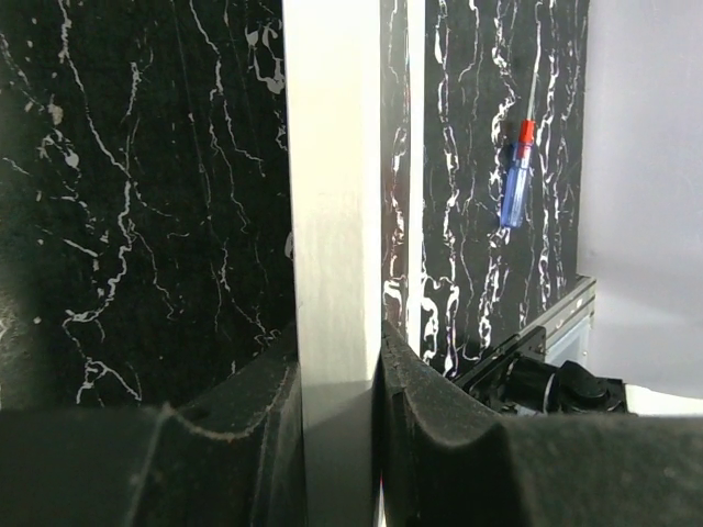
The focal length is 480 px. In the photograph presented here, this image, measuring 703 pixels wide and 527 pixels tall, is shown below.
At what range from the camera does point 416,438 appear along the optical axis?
61mm

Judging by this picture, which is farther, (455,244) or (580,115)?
(580,115)

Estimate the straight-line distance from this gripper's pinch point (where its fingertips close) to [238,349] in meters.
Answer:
0.191

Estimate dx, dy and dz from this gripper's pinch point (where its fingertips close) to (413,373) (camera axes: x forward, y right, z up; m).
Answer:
(-0.055, 0.015, -0.003)

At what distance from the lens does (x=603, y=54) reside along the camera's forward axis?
0.665 m

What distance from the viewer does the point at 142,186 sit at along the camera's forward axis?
10.23 inches

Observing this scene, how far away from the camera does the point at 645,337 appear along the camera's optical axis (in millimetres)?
757

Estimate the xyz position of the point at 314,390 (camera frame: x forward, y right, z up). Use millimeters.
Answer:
(101, -8, -27)

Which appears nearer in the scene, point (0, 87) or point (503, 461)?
point (503, 461)

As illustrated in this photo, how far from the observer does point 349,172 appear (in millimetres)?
91

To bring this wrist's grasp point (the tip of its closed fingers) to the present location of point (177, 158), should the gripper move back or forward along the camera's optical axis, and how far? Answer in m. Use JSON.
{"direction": "forward", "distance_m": 0.122}

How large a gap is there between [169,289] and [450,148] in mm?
296

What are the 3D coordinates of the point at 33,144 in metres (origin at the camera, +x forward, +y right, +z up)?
(0.222, -0.150, 0.056)

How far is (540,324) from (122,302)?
575mm

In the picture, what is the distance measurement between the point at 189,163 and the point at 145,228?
0.046m

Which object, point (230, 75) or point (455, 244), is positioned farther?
point (455, 244)

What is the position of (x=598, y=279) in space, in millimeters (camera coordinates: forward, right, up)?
(780, 408, -26)

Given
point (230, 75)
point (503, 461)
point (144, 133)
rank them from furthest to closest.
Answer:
point (230, 75) > point (144, 133) > point (503, 461)

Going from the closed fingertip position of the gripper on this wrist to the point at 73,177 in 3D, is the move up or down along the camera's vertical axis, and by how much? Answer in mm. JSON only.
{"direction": "up", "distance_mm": 62}

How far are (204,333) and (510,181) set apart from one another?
1.274ft

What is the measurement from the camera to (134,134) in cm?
25.3

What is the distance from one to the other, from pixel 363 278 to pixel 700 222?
73.4cm

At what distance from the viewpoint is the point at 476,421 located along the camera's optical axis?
69 mm

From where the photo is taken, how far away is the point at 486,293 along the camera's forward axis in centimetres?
54.8

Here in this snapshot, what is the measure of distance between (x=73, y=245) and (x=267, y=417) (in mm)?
216

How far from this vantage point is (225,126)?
11.39 inches

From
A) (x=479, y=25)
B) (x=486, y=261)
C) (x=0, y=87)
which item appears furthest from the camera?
(x=486, y=261)
